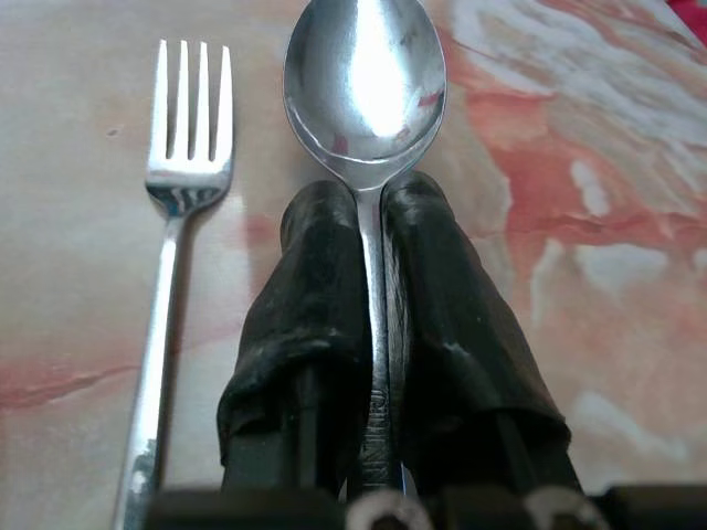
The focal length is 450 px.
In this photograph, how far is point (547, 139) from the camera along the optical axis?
5.65 inches

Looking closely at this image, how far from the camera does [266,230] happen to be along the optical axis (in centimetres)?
10.1

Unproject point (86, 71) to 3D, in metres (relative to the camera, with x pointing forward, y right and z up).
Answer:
(0.120, -0.076, 0.054)

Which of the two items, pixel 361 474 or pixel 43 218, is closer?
pixel 361 474

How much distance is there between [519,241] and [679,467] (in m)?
0.063

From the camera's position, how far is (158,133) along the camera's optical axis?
109mm

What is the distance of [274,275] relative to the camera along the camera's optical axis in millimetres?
91

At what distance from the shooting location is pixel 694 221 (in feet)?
0.461

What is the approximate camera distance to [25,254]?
0.298 ft

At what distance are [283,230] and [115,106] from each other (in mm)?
61

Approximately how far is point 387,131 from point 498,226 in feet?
0.132

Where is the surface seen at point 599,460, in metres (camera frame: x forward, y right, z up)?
(0.095, 0.053, -0.043)

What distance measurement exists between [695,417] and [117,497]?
12.6cm

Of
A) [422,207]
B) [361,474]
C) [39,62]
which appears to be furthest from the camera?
[39,62]

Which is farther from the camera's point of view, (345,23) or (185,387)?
(345,23)

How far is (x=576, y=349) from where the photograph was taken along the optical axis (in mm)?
109

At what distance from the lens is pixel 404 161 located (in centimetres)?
11.3

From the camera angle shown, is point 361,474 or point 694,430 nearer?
point 361,474

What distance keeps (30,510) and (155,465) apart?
0.74 inches

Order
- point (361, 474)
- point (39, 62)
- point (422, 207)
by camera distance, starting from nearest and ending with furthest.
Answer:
1. point (361, 474)
2. point (422, 207)
3. point (39, 62)

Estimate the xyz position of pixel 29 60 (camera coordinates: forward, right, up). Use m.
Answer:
(0.120, -0.092, 0.057)

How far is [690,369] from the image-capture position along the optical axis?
0.112 m
